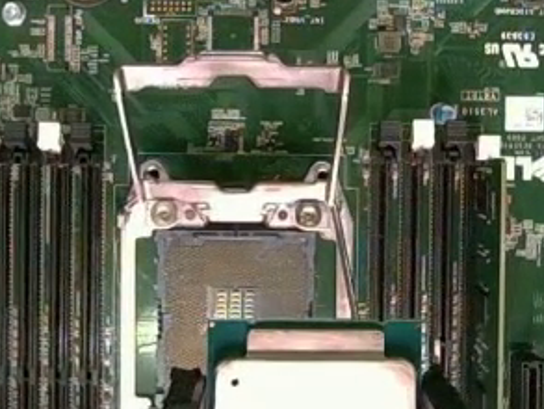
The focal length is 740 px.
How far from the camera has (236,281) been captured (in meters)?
0.241

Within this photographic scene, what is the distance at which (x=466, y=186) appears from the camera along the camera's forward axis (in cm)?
23.6

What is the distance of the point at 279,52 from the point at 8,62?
8.9cm

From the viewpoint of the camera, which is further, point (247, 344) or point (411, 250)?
point (411, 250)

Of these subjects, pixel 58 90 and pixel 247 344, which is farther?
pixel 58 90

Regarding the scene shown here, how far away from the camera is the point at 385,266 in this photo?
0.241 meters

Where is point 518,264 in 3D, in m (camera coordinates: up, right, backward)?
(-0.020, 0.081, -0.246)

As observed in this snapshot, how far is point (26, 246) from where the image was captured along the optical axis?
241 millimetres

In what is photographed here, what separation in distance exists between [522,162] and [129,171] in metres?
0.129

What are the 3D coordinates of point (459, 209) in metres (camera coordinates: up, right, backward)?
(-0.001, 0.061, -0.240)

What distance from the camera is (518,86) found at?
241 millimetres

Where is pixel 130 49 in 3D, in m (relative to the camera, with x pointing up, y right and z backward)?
(0.051, -0.046, -0.237)

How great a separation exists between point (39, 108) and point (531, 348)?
0.592ft

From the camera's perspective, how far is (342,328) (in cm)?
15.7

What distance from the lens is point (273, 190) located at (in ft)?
0.762

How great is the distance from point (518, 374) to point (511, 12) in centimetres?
11.8

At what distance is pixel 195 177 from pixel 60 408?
0.088 meters

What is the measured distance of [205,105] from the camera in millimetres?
240

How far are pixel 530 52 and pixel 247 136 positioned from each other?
0.318ft

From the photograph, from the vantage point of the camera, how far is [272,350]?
15.2 centimetres

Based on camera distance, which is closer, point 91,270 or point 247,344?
point 247,344
